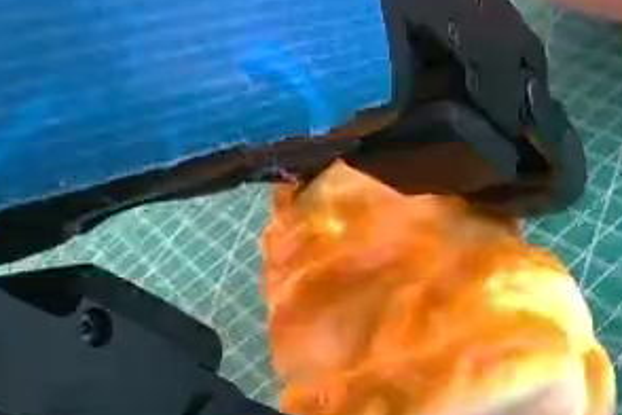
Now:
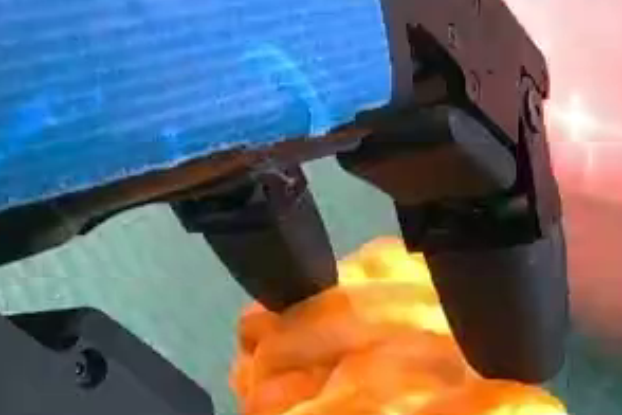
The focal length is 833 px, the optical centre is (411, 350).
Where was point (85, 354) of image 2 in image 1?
on the gripper
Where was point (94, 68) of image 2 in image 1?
on the gripper
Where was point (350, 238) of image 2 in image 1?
hidden
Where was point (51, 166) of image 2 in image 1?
on the gripper
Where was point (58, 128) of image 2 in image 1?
on the gripper
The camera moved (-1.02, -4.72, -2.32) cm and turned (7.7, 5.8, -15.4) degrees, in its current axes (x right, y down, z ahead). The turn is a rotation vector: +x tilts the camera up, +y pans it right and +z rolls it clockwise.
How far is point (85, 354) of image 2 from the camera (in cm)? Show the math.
In image 1: it moves with the camera, so can't triangulate
Estimated depth ≈ 8.5 cm
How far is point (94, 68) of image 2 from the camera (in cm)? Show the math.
In image 1: it moves with the camera, so can't triangulate
Estimated depth ≈ 5.6 cm
